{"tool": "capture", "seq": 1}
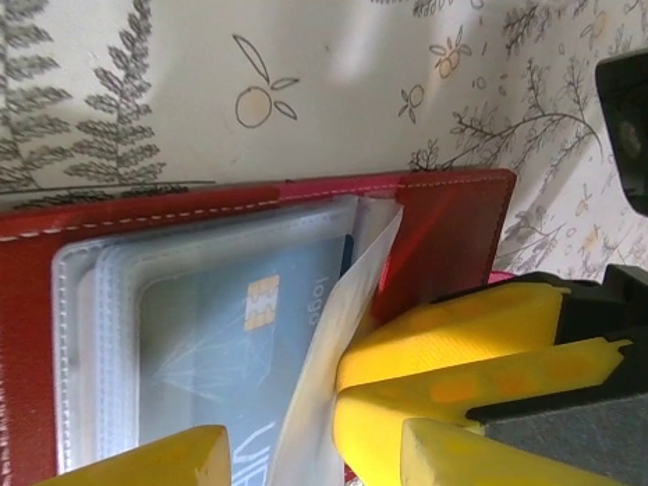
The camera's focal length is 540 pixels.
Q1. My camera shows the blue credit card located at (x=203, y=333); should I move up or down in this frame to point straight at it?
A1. up

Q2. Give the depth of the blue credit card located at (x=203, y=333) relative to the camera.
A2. 103 millimetres

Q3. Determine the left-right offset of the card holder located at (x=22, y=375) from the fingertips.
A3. left 47 millimetres

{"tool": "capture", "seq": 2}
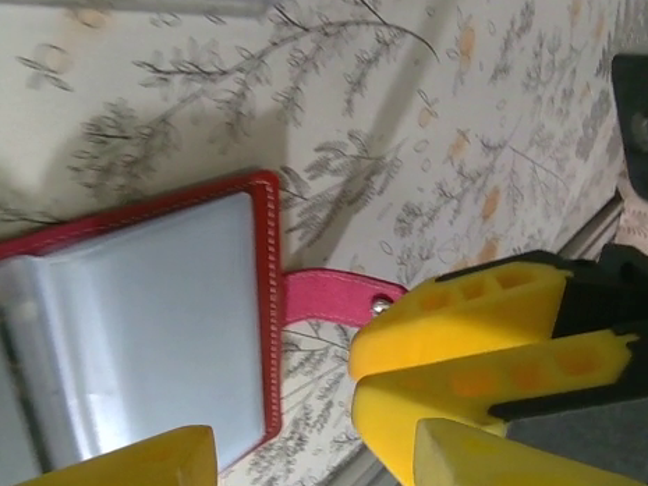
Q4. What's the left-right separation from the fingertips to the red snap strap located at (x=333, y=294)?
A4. right 8 millimetres

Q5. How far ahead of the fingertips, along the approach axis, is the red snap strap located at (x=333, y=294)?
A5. 100 millimetres

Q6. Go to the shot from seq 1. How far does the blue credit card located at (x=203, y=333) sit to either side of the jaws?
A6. left 21 millimetres

